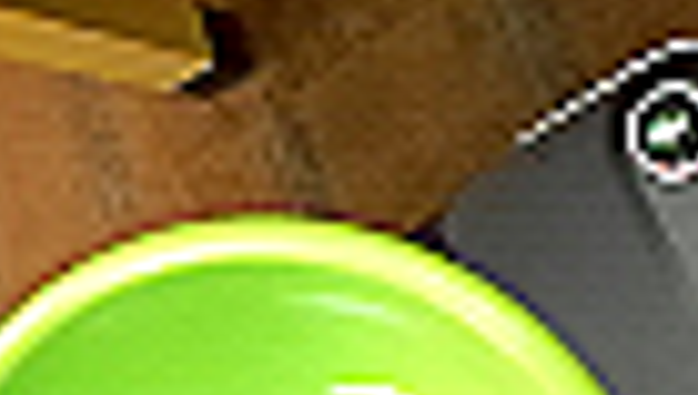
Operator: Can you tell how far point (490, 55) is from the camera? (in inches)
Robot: Roughly 35.5 inches
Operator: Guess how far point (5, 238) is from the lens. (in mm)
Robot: Roughly 1413 millimetres
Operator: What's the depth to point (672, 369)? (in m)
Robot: Roughly 0.473 metres
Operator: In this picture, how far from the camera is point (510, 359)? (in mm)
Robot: Roughly 148 millimetres
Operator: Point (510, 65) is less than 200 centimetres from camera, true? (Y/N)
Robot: Y
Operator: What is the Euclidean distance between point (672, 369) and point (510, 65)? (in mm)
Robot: Roughly 471 millimetres
